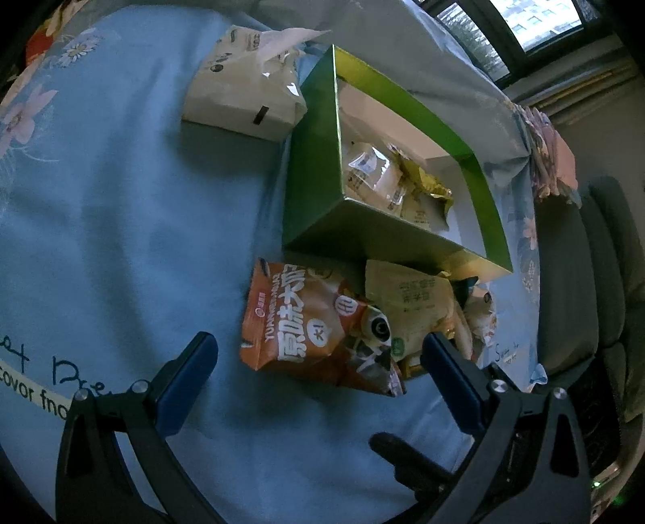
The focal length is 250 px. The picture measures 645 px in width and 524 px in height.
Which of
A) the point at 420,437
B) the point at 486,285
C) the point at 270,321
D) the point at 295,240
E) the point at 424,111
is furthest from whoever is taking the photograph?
the point at 486,285

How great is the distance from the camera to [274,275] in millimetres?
145

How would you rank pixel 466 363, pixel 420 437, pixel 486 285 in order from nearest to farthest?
1. pixel 466 363
2. pixel 420 437
3. pixel 486 285

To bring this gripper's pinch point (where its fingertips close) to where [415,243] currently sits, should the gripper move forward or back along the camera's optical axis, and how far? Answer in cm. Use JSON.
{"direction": "forward", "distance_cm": 2.8}

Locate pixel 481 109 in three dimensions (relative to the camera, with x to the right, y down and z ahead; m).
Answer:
(0.397, -0.388, 0.436)

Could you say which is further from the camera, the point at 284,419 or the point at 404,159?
the point at 404,159

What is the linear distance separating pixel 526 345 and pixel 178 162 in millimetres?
737

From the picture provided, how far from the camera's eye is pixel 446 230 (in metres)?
0.30

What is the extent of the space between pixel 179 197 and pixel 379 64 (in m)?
0.45

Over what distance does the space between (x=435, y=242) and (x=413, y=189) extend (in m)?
0.11

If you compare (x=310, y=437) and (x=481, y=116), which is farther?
(x=481, y=116)

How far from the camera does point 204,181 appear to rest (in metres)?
0.14

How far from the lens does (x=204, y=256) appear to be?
13.3 centimetres

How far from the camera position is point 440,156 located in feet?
1.07

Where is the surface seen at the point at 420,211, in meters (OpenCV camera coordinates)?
(0.102, -0.055, 0.242)

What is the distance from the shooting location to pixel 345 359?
0.13m

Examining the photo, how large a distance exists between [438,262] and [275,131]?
6.87 inches

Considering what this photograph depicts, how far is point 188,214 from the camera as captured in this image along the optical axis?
5.23 inches

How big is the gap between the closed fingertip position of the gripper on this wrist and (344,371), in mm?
30

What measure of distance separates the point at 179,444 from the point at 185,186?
15.5cm

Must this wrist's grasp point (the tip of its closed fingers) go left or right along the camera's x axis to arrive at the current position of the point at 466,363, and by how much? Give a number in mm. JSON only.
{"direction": "right", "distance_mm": 55}

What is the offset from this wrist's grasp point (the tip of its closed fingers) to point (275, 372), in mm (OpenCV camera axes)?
(-28, 30, 5)

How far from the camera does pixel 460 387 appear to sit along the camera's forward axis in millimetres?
69

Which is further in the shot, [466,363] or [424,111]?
[424,111]

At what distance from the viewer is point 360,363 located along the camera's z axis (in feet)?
0.42

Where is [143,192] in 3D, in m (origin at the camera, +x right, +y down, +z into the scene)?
(-0.111, -0.044, 0.117)

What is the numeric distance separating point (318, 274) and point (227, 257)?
2.22 inches
